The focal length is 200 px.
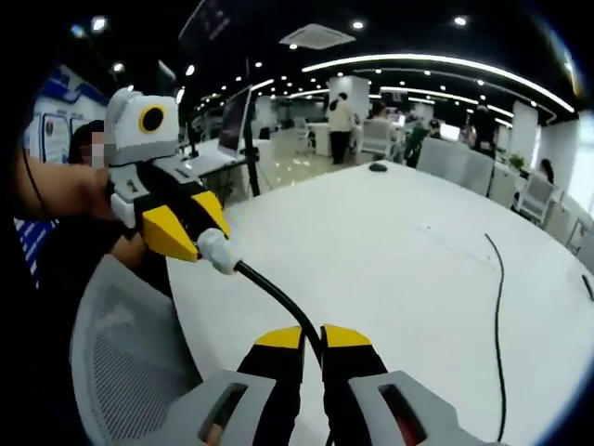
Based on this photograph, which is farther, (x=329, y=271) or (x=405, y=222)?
(x=405, y=222)

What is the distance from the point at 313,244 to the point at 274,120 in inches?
223.20

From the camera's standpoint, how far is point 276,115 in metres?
4.992

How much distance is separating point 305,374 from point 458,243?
0.476 metres

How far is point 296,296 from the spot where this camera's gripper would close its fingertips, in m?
0.205

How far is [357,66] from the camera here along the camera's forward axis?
3982mm

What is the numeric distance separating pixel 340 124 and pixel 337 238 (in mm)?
3388

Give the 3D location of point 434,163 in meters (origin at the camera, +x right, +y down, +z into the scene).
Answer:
(0.741, -0.392, 0.908)

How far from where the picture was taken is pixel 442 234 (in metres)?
0.448

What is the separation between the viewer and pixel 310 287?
1.111 feet

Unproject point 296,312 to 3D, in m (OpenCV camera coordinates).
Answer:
(-0.005, 0.046, 0.106)

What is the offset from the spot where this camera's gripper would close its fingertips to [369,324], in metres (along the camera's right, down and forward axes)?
(0.094, 0.081, 0.141)

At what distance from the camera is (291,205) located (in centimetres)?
60.7

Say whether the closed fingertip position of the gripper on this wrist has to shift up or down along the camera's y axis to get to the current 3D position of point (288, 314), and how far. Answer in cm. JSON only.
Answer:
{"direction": "down", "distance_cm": 7.1}

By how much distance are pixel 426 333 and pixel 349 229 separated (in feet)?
1.010

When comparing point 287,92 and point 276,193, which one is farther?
point 287,92

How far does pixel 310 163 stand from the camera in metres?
3.880

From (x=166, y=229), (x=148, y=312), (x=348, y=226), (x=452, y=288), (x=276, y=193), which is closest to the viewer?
(x=166, y=229)

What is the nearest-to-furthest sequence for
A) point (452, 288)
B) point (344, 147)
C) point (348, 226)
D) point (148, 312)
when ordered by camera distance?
point (148, 312)
point (452, 288)
point (348, 226)
point (344, 147)

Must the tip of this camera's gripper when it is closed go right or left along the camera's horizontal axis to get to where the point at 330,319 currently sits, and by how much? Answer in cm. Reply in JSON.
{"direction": "right", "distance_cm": 3.4}

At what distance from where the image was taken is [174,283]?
34.3 cm

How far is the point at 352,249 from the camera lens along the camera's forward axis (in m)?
0.421

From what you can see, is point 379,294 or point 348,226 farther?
point 348,226

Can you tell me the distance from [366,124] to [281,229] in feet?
9.494

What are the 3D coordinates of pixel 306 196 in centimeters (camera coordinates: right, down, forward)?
(0.2, -11.7, 65.9)

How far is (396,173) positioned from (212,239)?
0.978 m

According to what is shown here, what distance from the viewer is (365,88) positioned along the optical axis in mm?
4658
